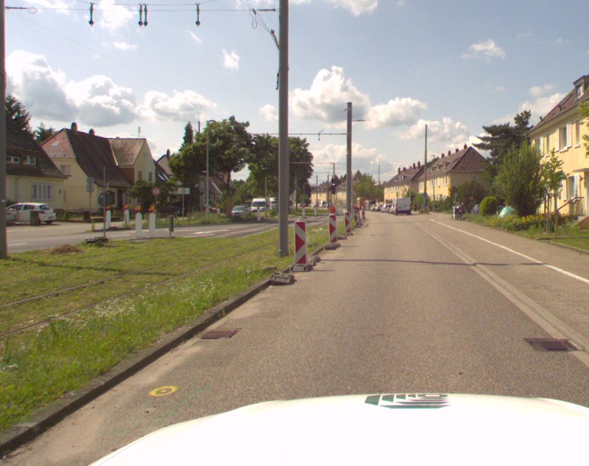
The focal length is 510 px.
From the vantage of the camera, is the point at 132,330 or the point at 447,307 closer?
the point at 132,330

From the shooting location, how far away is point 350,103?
4159cm

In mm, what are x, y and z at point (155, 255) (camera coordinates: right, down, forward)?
(-4252, 679, 17826)

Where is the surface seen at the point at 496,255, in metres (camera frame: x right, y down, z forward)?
(5.73, 0.65, 13.48)

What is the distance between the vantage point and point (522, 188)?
2485 centimetres

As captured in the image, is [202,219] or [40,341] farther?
[202,219]

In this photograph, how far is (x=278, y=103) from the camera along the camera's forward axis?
15.1m

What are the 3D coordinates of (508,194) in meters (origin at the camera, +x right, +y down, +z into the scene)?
(11.76, -2.03, 25.76)

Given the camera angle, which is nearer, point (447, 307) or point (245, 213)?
point (447, 307)

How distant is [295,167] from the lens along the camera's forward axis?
7875 centimetres

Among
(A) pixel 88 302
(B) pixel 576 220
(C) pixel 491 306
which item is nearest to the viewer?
(C) pixel 491 306

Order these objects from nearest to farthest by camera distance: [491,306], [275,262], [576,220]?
[491,306] < [275,262] < [576,220]

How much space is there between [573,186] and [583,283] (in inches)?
793

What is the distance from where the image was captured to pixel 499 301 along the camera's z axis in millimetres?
7444

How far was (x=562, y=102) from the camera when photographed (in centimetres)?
3099

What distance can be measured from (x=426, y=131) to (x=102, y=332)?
6266 cm

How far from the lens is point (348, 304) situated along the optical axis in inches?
304

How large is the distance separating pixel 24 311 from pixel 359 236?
16130 millimetres

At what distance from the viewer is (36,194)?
4786cm

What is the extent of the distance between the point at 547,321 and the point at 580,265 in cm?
563

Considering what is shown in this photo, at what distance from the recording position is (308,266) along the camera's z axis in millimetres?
12487

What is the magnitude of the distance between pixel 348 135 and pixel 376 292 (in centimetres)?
3454

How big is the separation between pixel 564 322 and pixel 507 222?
67.0ft
